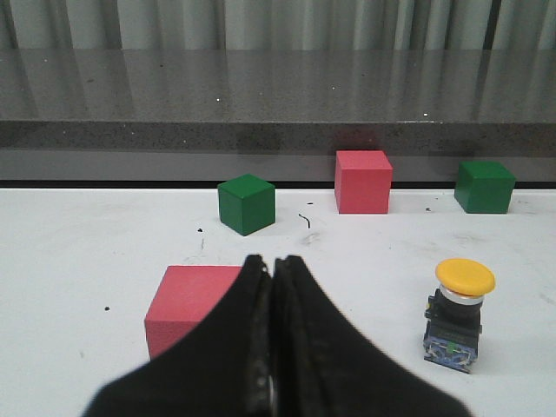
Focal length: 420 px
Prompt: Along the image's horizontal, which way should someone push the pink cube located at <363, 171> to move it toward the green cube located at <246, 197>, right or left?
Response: left

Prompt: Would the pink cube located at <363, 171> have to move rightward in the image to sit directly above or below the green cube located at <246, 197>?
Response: no

